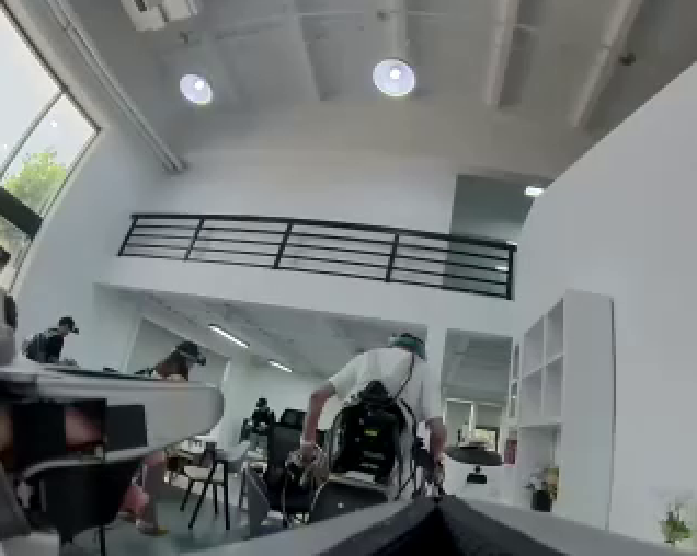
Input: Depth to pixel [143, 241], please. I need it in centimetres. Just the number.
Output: 542.2
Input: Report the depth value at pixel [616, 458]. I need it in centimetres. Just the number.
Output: 91.5
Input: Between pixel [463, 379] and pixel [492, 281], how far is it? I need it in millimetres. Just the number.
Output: 2062
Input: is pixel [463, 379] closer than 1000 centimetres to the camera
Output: Yes
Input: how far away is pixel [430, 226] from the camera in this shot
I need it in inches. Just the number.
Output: 178.5
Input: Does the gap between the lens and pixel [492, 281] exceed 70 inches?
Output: Yes
